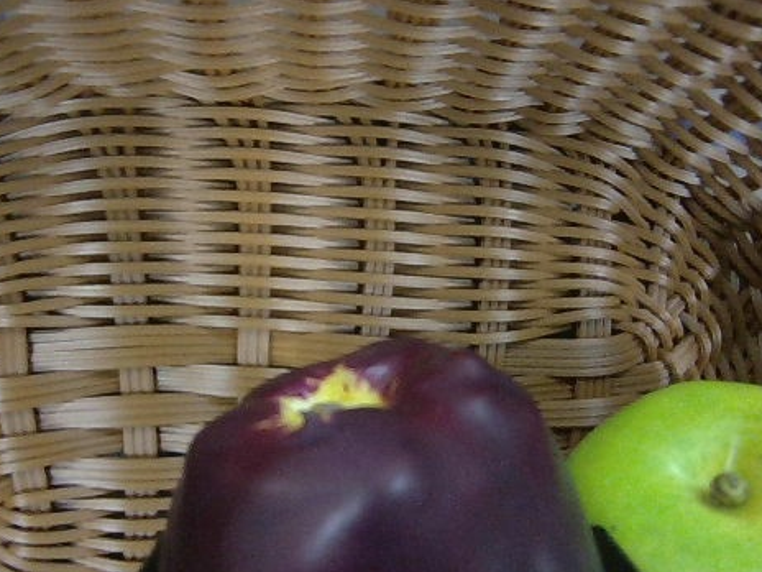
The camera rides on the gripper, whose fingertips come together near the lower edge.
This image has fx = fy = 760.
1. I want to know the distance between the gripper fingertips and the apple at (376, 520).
It's 5.1 centimetres.
